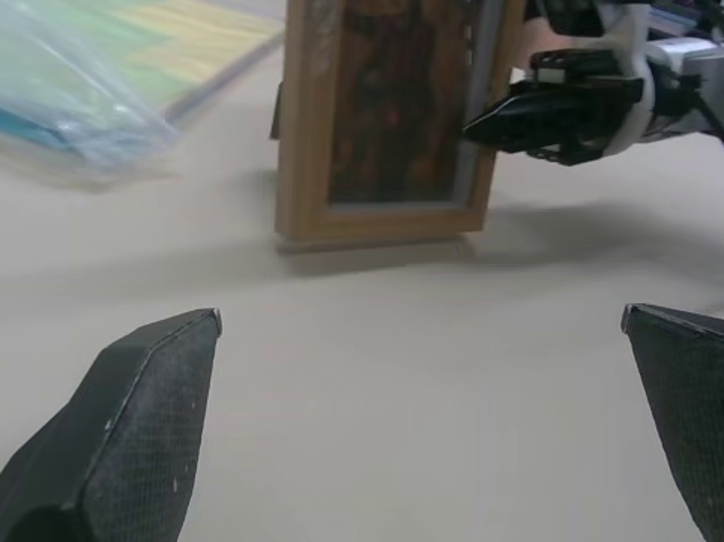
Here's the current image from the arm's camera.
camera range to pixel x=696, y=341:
7.9 centimetres.
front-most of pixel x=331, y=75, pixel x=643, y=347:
Pixel x=643, y=347.
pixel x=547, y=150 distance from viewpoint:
32.2 centimetres.
